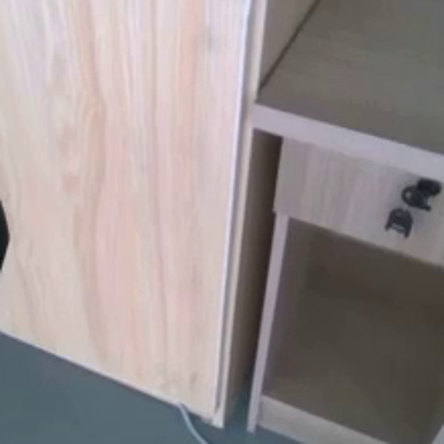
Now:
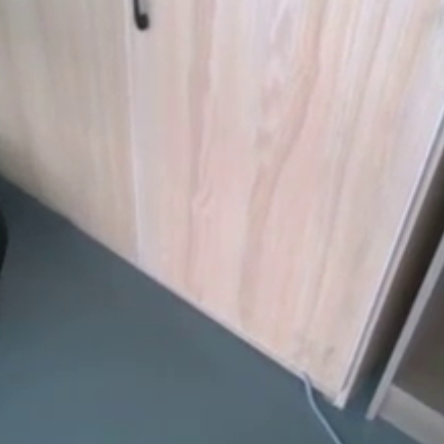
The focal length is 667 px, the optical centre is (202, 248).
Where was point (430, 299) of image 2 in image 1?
[276, 310]
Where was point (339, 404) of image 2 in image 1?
[218, 423]
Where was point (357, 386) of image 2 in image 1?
[230, 403]
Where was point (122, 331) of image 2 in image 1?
out of view
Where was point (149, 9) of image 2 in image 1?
out of view
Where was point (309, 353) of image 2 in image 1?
[175, 383]
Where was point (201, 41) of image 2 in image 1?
out of view
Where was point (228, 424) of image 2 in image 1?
out of view
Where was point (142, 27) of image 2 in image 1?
out of view
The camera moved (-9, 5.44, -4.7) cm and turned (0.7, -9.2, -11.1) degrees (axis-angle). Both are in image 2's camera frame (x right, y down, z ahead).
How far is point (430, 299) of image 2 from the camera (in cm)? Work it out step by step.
In image 1: (276, 310)
Lens distortion: small
Corrected for the turn = (276, 310) rotated by (-0.7, 9.2, 11.1) degrees = (372, 344)
Disparity in x = 372 - 430 = -58 px
Pixels from centre = 372 - 202 = 170 px
Depth = (focal length * move right - pixels from centre * move ahead) / disparity = (667 * (-9) - 170 * (-4.7)) / (-58) = (-6003 - (-799)) / (-58) = -5204 / (-58) = 89.7 cm
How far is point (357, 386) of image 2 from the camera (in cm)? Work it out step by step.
In image 1: (230, 403)
Lens distortion: small
Corrected for the turn = (230, 403) rotated by (-0.7, 9.2, 11.1) degrees = (306, 427)
Disparity in x = 306 - 357 = -51 px
Pixels from centre = 306 - 202 = 104 px
Depth = (focal length * move right - pixels from centre * move ahead) / disparity = (667 * (-9) - 104 * (-4.7)) / (-51) = (-6003 - (-488.8)) / (-51) = -5514.2 / (-51) = 108.1 cm
